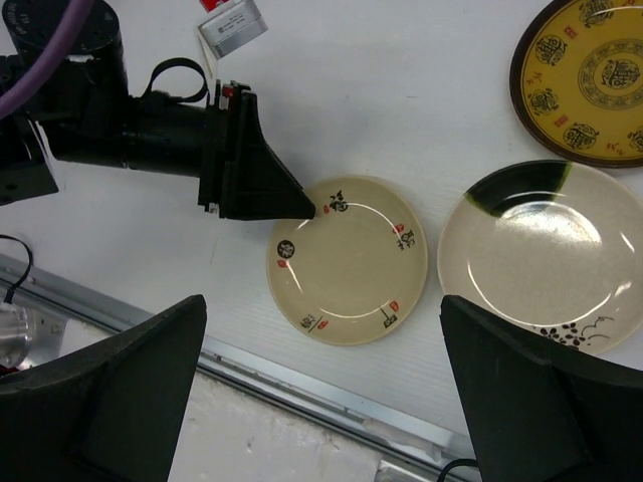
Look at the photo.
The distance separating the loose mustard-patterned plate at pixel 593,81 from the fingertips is 0.295 metres.
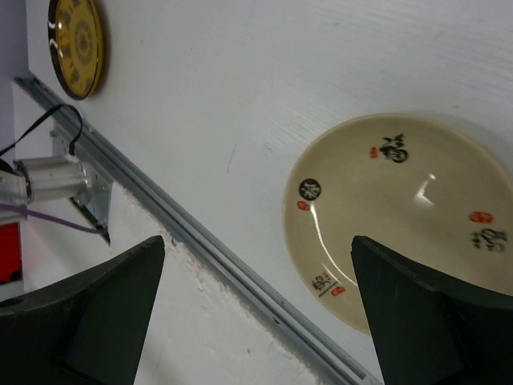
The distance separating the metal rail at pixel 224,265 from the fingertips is 0.187 metres.
